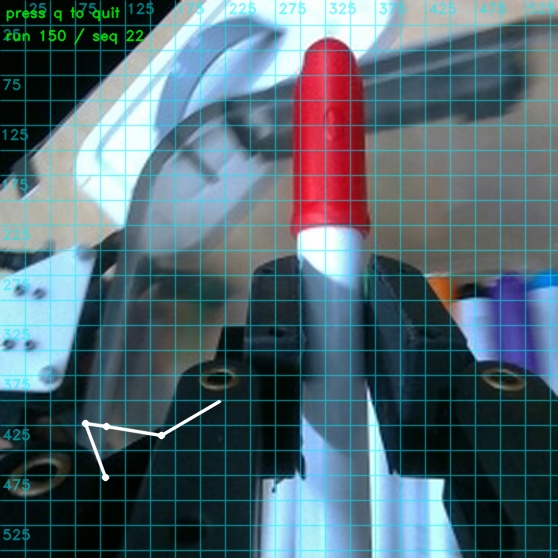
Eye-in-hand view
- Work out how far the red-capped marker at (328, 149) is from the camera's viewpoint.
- 4 inches
